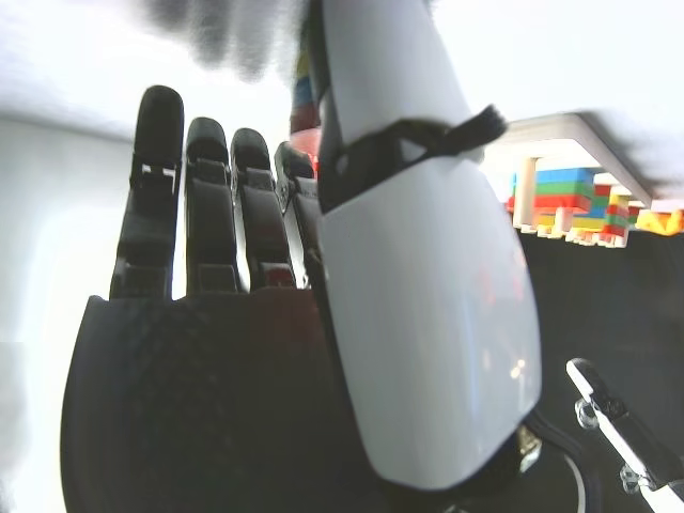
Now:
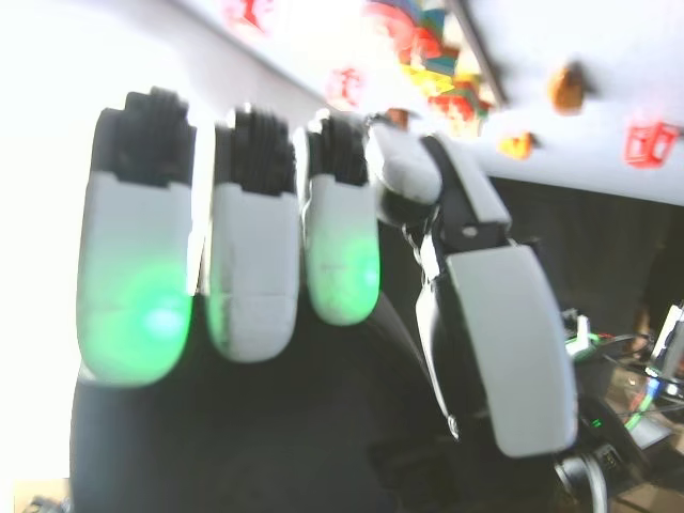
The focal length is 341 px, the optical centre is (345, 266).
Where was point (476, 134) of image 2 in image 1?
[620, 245]
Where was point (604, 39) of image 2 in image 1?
out of view
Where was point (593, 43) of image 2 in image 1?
out of view
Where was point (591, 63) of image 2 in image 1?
out of view
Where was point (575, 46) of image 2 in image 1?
out of view
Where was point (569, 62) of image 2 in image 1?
out of view
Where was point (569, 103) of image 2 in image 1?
out of view
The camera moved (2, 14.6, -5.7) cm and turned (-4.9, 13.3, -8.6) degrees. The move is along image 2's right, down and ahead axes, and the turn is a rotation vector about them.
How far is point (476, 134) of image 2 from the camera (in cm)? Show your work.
Match in image 1: (620, 245)
Lens distortion: too large to triangulate
Estimated depth ≈ 40.6 cm
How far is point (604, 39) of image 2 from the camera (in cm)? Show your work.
Match in image 1: out of view, so can't triangulate
Estimated depth ≈ 25.6 cm
